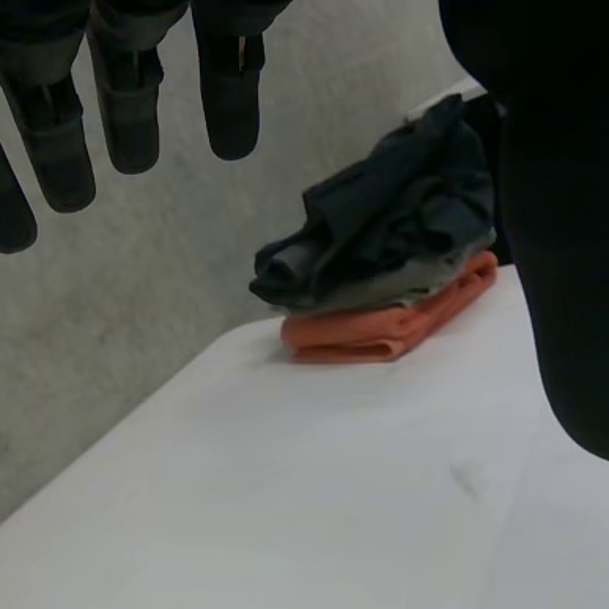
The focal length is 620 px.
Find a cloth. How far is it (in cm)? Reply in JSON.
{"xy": [376, 334], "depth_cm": 62.2}
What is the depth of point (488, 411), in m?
0.479
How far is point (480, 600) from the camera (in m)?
0.322
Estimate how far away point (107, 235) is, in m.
0.848
